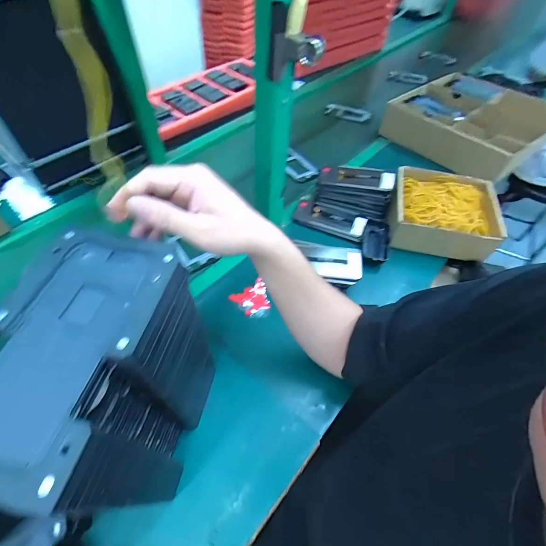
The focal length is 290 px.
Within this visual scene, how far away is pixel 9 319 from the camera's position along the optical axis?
194mm

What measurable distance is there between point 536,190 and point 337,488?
1.593m

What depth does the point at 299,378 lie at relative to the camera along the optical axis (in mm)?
458

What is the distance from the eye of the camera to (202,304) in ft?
1.635

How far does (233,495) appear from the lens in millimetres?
357

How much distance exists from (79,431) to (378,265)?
0.543 meters

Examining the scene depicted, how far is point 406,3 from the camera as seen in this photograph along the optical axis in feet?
5.971

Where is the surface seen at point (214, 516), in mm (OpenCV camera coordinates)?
(-75, 308, 340)

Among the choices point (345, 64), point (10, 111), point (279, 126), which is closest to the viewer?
point (279, 126)

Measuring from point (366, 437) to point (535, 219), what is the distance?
208.4 centimetres

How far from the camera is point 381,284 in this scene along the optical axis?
0.585 m

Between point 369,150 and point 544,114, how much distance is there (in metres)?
0.454

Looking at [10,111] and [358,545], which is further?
[10,111]

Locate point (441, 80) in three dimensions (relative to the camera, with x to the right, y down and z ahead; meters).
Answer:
(0.551, -0.628, 1.028)

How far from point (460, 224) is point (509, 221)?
5.390 feet

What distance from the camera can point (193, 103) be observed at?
35.56 inches

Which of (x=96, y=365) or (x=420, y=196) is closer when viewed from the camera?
(x=96, y=365)

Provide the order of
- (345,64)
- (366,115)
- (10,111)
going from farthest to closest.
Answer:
(345,64) > (366,115) > (10,111)

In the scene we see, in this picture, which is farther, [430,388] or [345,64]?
[345,64]

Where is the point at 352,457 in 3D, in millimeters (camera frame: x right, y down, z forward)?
(96, 225, 339)

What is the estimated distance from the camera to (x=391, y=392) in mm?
312

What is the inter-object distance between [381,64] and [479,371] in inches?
71.68

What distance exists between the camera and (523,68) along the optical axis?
1.184 m
